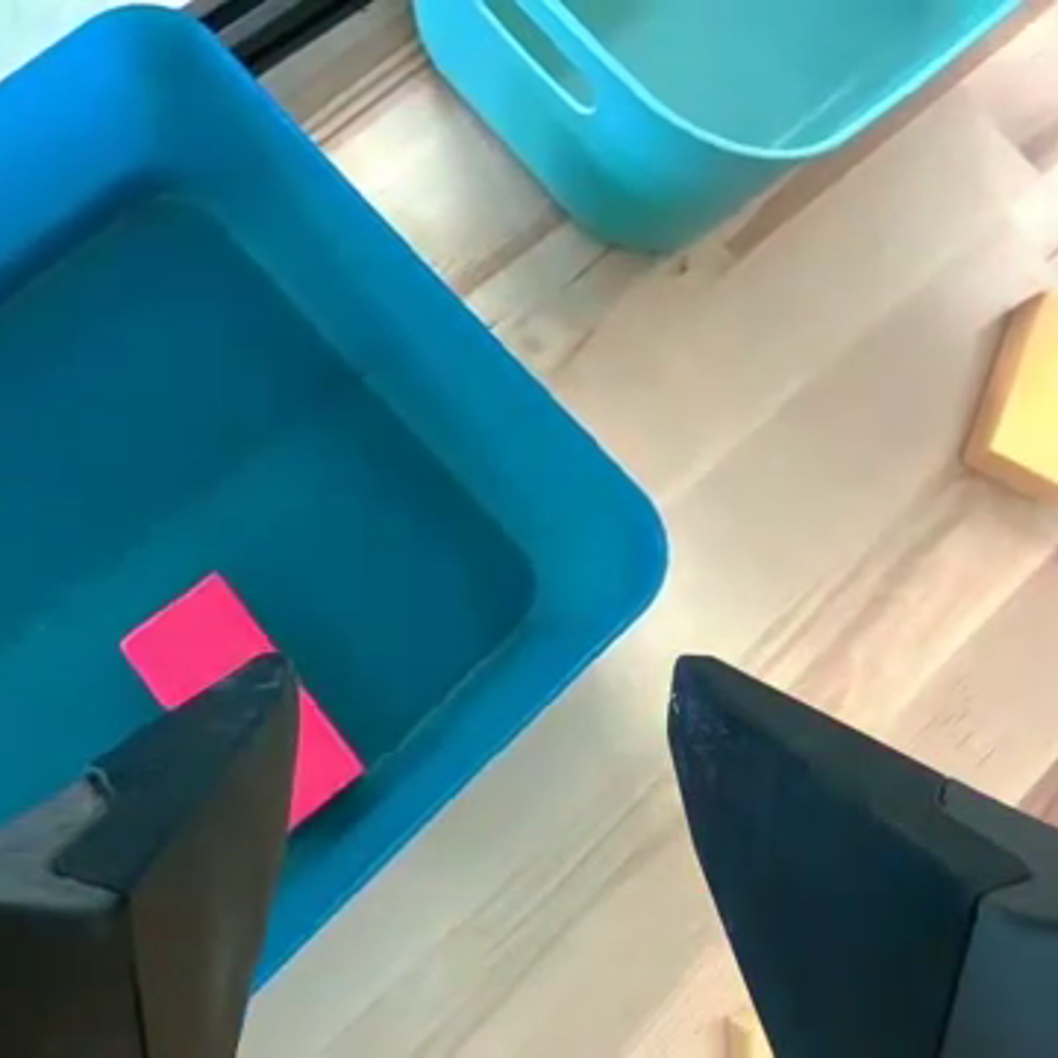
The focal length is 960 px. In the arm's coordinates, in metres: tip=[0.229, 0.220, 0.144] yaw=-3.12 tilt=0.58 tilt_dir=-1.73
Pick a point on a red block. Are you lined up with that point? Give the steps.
Red block: pixel (195, 633)
Where the gripper would land: (391, 733)
Error right in the picture ≈ -0.050 m
Error up in the picture ≈ 0.023 m
Picture right, in the arm's axes = (cos(yaw), sin(yaw)) = (cos(-3.12), sin(-3.12)) = (-1.000, -0.022)
Picture up, in the arm's axes = (-sin(yaw), cos(yaw)) = (0.022, -1.000)
Move = error right × picture right + error up × picture up = -0.050 × (-1.000, -0.022) + 0.023 × (0.022, -1.000) = (0.051, -0.022) m
Target = tip + move = (0.229, 0.220) + (0.051, -0.022) = (0.280, 0.198) m
Distance to move = √(0.051² + (-0.022)²) = 0.056 m
Lined up (within 0.02 m)? 0.056 ≥ 0.02, so no
